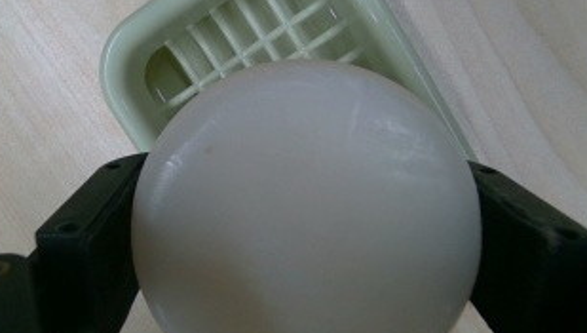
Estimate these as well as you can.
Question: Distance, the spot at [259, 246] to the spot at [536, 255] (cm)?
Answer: approx. 4.5 centimetres

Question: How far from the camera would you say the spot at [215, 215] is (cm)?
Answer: approx. 7.2 centimetres

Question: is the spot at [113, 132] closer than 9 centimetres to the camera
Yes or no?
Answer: no

